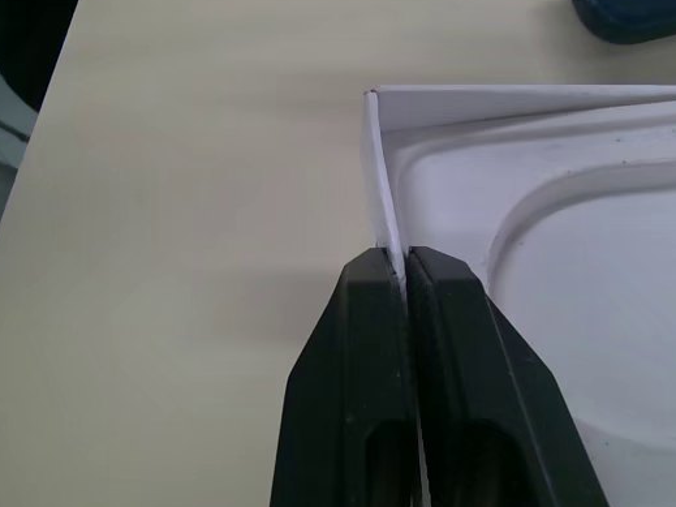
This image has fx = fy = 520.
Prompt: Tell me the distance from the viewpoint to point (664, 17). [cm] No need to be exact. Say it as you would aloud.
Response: thirteen centimetres

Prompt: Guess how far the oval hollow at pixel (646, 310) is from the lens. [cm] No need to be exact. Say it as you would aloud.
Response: ten centimetres

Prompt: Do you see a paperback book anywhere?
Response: no

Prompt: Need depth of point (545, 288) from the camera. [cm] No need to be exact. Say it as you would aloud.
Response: ten centimetres

